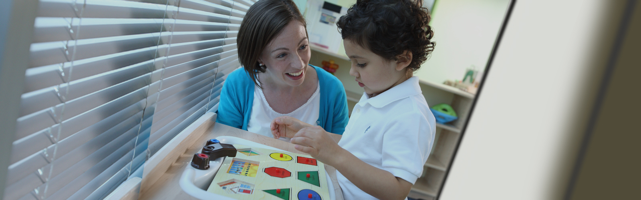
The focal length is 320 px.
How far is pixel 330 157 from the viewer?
75 centimetres

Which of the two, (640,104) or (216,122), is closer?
(640,104)

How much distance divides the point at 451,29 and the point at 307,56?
196 cm

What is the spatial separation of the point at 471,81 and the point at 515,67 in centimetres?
169

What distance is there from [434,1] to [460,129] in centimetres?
114

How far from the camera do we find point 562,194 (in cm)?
83

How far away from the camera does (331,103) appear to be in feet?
4.87

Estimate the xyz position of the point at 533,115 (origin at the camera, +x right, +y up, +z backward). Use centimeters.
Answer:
(71, -5, -105)

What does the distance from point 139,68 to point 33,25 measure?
29 cm

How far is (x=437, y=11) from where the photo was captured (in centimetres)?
279

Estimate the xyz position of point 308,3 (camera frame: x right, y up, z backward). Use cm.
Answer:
(-10, 79, -260)

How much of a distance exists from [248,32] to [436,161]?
7.53ft

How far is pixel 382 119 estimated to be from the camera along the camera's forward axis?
85 centimetres

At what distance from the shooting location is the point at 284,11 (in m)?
1.25

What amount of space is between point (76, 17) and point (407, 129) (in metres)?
0.67

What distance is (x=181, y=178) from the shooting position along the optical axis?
0.68m

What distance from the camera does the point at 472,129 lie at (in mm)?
1347

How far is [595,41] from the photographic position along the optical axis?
2.84 ft

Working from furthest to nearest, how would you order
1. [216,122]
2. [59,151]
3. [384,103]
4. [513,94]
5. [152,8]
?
[216,122] → [513,94] → [384,103] → [152,8] → [59,151]

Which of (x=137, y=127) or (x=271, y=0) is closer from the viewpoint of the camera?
(x=137, y=127)

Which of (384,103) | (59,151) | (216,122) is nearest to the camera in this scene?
(59,151)

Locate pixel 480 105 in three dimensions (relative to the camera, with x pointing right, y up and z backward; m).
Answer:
(0.67, -0.02, -1.32)

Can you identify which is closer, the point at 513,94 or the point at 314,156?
the point at 314,156
